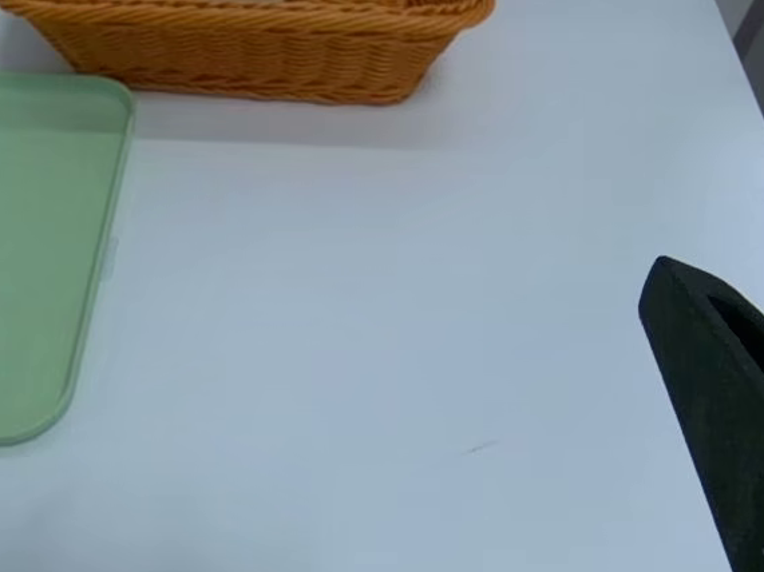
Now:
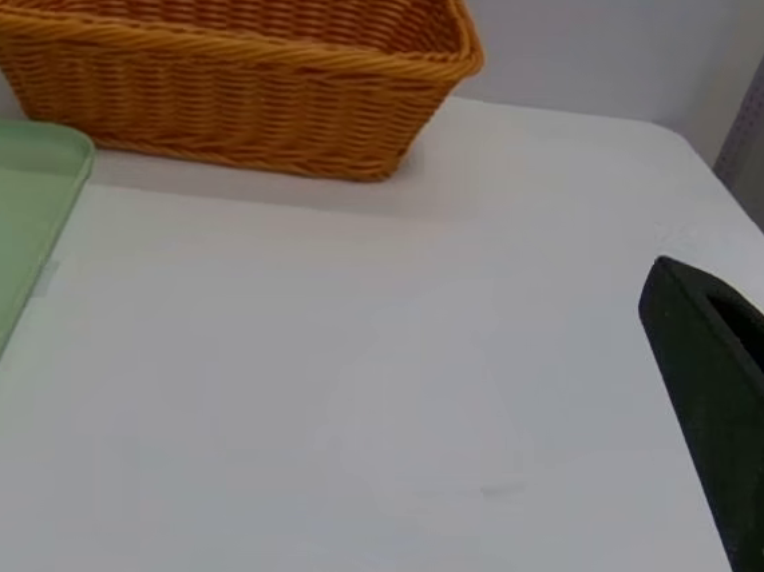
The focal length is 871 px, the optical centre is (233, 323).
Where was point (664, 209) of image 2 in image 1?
[679, 106]
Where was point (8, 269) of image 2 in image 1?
[70, 247]
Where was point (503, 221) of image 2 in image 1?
[516, 140]
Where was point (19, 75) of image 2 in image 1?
[60, 41]
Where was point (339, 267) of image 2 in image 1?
[360, 218]
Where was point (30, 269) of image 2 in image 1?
[95, 250]
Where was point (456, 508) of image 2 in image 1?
[448, 465]
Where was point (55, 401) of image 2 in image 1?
[132, 388]
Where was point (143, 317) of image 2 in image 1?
[194, 293]
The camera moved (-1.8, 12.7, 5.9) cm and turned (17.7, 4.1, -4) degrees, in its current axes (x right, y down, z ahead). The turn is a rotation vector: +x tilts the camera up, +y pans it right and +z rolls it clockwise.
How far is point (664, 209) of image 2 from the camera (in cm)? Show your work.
In image 1: (679, 106)
Lens distortion: small
Without the rotation = (679, 106) rotated by (-17.7, -4.1, 4) degrees = (598, 410)
Parallax in y = 410 - 209 = 201 px
Pixels from centre = 410 - 323 = 87 px
Depth = (focal length × move down - pixels from centre × move ahead) / parallax = (871 × 12.7 - 87 × 5.9) / 201 = (11061.7 - 513.3) / 201 = 10548.4 / 201 = 52.5 cm
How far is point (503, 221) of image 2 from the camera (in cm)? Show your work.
In image 1: (516, 140)
Lens distortion: small
Without the rotation = (516, 140) rotated by (-17.7, -4.1, 4) degrees = (447, 430)
Parallax in y = 430 - 221 = 209 px
Pixels from centre = 430 - 323 = 107 px
Depth = (focal length × move down - pixels from centre × move ahead) / parallax = (871 × 12.7 - 107 × 5.9) / 209 = (11061.7 - 631.3) / 209 = 10430.4 / 209 = 49.9 cm
